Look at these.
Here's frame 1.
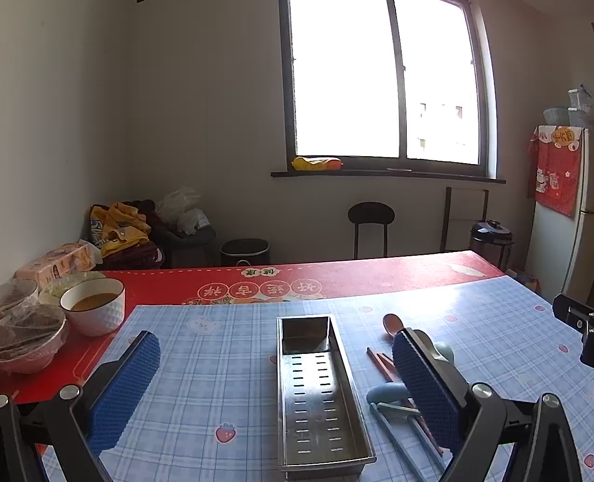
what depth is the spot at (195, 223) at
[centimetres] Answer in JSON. {"answer_cm": 120.2}
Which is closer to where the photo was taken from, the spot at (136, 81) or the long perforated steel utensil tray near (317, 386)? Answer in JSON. {"answer": "long perforated steel utensil tray near (317, 386)"}
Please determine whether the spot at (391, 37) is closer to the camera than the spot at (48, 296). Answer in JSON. {"answer": false}
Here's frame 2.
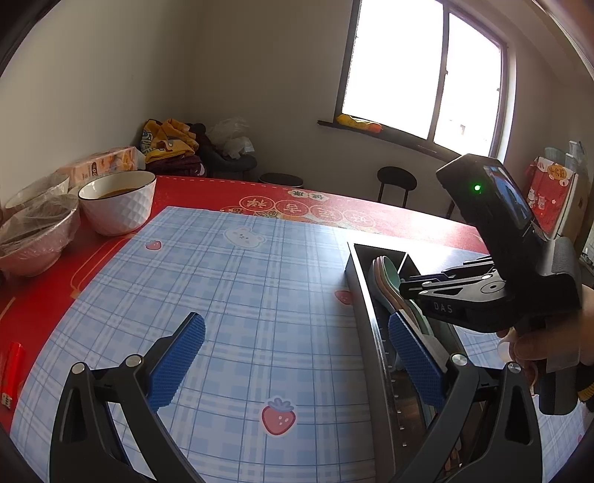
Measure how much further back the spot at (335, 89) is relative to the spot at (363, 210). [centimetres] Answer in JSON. {"answer_cm": 48.7}
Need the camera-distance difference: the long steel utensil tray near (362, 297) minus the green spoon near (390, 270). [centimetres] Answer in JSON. {"answer_cm": -4.3}
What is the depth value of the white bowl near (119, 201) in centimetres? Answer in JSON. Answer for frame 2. {"answer_cm": 24.7}
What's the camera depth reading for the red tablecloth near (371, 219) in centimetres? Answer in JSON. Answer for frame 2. {"answer_cm": 48.8}
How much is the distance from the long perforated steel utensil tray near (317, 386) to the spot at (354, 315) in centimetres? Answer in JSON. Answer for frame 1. {"answer_cm": 20.5}
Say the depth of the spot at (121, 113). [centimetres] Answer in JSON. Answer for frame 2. {"answer_cm": 54.8}
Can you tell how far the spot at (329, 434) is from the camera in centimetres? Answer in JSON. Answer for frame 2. {"answer_cm": 12.3}
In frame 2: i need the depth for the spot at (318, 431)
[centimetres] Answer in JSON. {"answer_cm": 12.4}
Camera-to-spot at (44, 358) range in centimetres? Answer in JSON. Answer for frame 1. {"answer_cm": 30.8}
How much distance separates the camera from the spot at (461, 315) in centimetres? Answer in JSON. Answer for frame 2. {"answer_cm": 10.4}
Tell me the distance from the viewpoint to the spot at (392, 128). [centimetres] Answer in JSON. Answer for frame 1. {"answer_cm": 156.4}
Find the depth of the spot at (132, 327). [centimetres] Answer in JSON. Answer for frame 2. {"answer_cm": 16.7}
